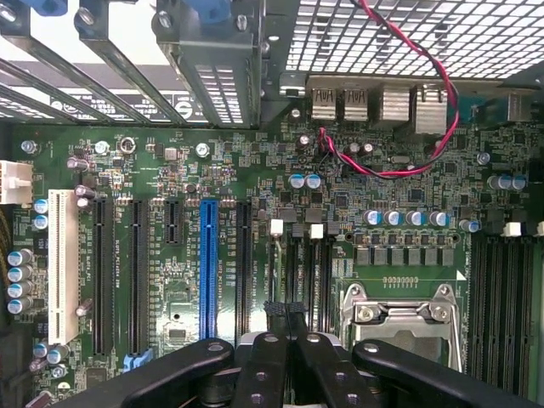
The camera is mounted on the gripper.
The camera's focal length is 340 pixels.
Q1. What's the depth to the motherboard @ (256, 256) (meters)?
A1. 0.201 m

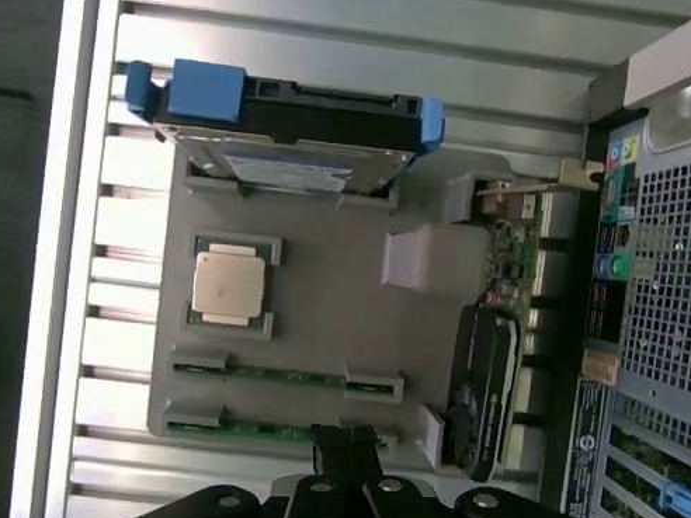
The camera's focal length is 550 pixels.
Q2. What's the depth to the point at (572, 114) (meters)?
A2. 0.378 m

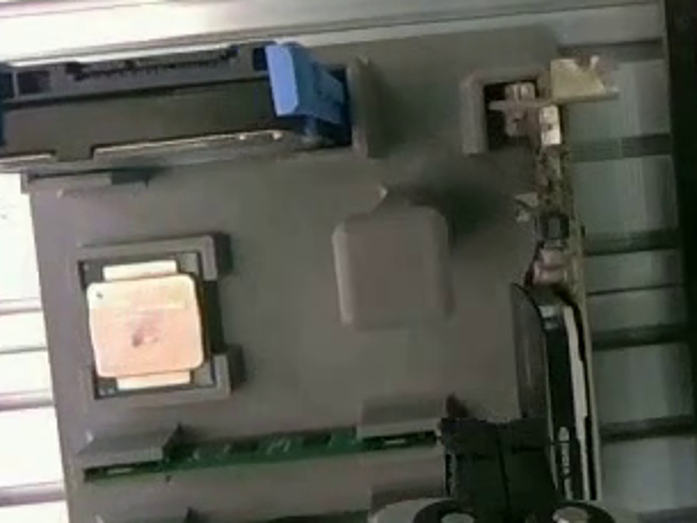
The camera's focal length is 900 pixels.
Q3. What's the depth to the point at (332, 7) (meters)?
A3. 0.366 m

